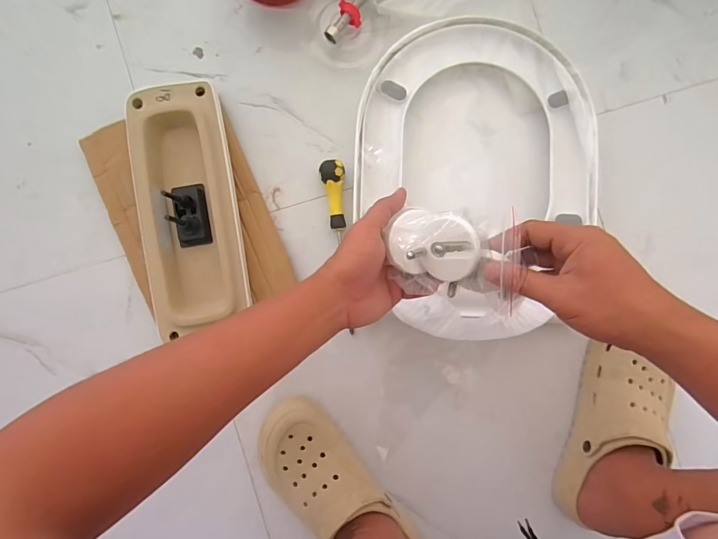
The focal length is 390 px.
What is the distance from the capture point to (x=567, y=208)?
0.522 m

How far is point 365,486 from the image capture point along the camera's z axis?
0.475 m

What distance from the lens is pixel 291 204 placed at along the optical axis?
546 mm

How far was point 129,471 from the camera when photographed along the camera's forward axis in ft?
0.754

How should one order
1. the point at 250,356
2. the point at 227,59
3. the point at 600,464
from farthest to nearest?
the point at 227,59 → the point at 600,464 → the point at 250,356

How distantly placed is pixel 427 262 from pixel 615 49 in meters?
0.482

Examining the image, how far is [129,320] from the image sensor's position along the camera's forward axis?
0.528 meters

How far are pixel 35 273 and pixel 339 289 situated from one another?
0.456 m

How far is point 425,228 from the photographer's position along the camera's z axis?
341 mm

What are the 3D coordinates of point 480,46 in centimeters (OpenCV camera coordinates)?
(16.4, -30.1, 52.1)

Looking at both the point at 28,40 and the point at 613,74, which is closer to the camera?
the point at 28,40

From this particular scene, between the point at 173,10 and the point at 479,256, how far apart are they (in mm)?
531

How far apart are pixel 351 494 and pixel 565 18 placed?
0.717 meters

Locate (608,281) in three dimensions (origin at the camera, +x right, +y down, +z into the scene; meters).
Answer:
(0.176, 0.009, 0.274)

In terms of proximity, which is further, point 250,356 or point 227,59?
point 227,59

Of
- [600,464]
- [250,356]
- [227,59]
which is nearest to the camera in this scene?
[250,356]

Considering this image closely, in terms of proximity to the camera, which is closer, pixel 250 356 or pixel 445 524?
pixel 250 356

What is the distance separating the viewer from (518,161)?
52.7cm

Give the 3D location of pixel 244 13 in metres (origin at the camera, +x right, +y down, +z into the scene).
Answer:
(-0.158, -0.354, 0.536)

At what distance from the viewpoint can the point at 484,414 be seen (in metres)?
0.556

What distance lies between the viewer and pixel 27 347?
1.667ft

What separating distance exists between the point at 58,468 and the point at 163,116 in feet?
1.347

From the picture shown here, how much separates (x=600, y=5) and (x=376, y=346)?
1.938 ft
